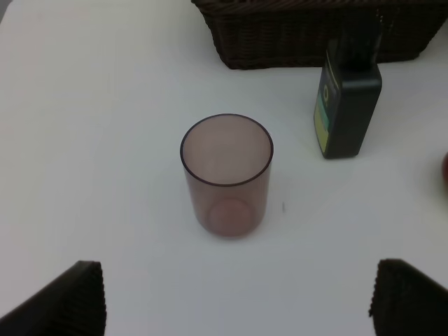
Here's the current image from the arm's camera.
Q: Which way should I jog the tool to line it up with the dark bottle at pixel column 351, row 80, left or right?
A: Right
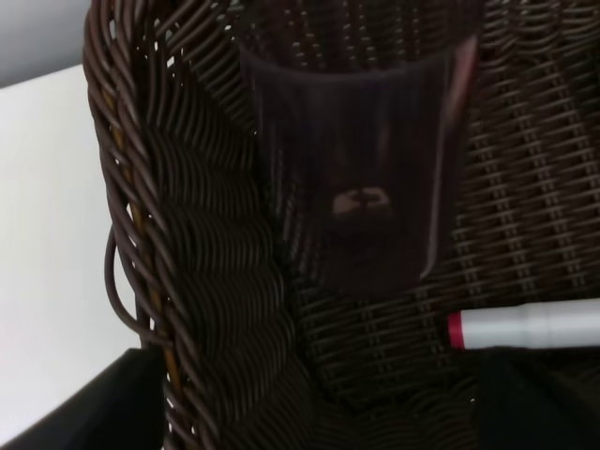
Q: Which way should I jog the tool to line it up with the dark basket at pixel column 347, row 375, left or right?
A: Right
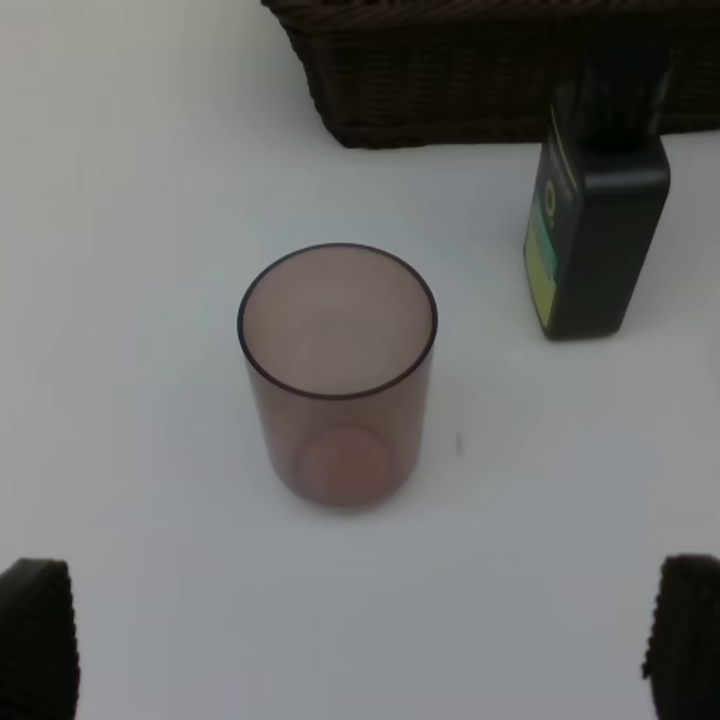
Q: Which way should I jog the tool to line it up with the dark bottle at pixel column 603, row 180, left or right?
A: Right
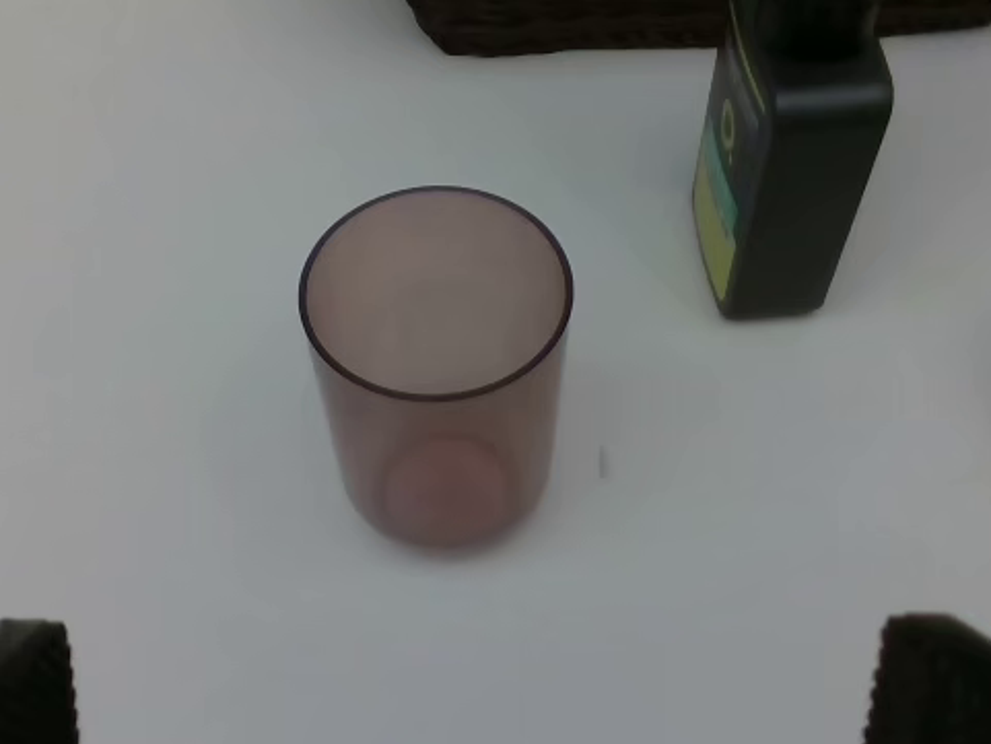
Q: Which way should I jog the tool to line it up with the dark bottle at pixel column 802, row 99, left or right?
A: Right
